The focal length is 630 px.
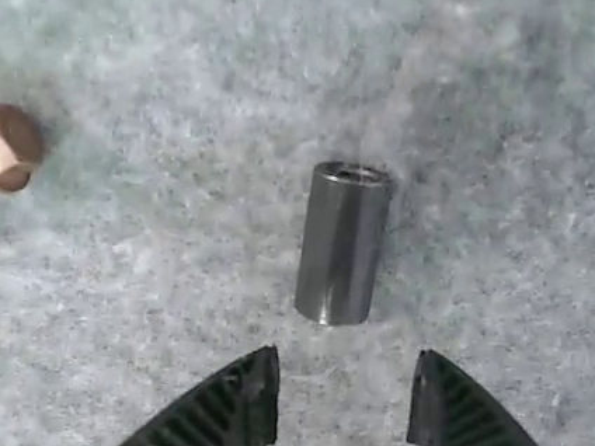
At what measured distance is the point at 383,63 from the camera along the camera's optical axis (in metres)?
0.142

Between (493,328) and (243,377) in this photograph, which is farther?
(493,328)

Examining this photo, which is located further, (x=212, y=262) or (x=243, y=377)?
(x=212, y=262)

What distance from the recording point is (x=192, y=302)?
0.530 ft

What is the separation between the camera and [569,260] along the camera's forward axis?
15.1 cm

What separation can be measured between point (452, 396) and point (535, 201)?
6.0 centimetres

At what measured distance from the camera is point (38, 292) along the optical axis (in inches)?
6.45

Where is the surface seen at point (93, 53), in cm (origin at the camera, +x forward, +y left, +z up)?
(14.6, 4.5, 3.7)

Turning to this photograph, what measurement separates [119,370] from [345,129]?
0.285 ft

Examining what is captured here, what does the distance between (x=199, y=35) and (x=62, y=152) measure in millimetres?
43

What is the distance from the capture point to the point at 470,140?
14.5 centimetres

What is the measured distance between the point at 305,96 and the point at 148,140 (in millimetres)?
38

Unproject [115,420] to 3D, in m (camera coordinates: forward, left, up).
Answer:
(0.174, 0.050, -0.054)

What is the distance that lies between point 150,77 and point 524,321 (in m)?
0.108

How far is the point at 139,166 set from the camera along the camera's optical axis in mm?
153

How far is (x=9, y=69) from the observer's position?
14.9 cm

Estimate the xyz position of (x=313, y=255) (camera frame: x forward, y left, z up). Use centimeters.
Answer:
(14.2, -0.4, -0.7)

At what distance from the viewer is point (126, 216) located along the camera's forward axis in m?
0.156

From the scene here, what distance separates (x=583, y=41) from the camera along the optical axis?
0.137 meters

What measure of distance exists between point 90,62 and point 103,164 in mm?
23
